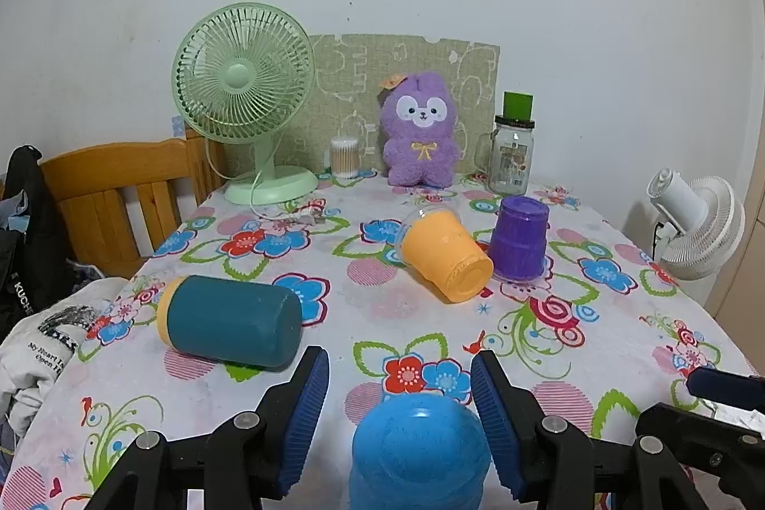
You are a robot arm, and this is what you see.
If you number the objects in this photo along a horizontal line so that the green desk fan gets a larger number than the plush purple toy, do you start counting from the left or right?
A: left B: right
B: right
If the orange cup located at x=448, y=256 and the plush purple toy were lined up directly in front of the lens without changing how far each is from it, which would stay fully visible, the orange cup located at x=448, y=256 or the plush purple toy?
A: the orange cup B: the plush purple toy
A: the orange cup
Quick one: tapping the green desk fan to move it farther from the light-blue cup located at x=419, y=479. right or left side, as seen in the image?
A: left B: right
B: right
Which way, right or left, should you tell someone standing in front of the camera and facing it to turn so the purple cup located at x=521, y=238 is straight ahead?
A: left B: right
A: left
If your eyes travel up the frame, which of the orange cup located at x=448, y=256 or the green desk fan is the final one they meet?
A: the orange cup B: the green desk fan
B: the green desk fan
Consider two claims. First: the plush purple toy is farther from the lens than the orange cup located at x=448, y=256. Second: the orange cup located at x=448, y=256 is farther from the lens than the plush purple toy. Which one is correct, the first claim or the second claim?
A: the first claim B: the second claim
A: the first claim
